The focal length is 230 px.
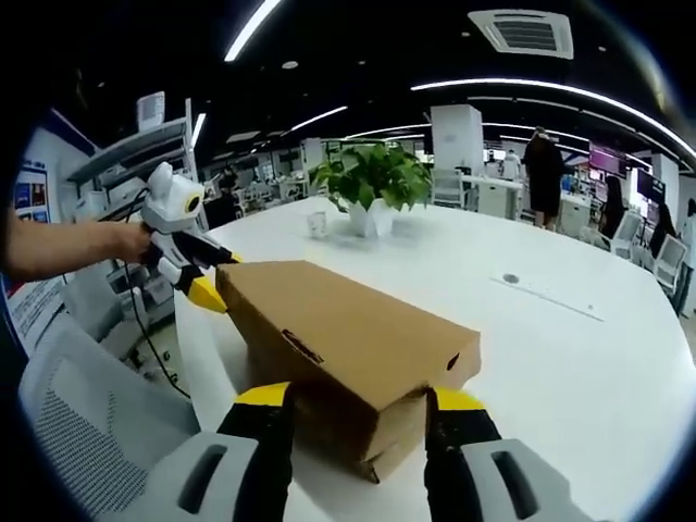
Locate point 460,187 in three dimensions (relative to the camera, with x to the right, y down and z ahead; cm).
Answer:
(144.4, -130.0, 282.6)

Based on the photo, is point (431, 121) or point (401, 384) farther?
point (431, 121)

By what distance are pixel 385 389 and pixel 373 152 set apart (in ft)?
2.096

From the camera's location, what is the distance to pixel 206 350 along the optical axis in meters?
0.330

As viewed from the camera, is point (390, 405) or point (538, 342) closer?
point (390, 405)

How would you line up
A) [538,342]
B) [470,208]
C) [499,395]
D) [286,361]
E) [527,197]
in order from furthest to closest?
[470,208] > [527,197] > [538,342] > [499,395] > [286,361]

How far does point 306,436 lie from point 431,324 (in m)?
0.183

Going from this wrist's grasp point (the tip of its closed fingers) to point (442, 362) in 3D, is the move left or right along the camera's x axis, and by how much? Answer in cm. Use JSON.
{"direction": "right", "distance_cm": 3.5}

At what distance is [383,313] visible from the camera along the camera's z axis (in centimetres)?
16.3

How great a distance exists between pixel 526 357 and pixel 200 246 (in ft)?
1.628

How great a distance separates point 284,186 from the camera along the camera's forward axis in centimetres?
520.8

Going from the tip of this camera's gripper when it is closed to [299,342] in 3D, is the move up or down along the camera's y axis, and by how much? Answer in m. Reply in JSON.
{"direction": "up", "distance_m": 0.019}

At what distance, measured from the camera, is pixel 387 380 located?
104mm

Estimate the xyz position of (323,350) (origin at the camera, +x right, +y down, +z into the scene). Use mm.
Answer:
(-19, 40, 123)

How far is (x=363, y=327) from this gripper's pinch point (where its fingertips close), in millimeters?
32

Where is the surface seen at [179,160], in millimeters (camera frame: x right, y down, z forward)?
(-2759, -1856, 2402)

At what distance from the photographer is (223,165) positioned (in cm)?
515.3

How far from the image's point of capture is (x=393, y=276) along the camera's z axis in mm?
501

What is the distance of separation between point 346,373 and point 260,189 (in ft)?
20.279

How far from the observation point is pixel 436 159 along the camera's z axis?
484.2 centimetres

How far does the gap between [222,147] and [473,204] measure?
6468 mm

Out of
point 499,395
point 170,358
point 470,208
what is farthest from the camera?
point 470,208

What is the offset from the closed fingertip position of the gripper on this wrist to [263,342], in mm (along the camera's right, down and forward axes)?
(-80, -10, 27)

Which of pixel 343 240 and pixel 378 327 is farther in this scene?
pixel 343 240

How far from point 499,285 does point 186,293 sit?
532 millimetres

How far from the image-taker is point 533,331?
291mm

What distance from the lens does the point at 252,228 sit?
1.106 meters
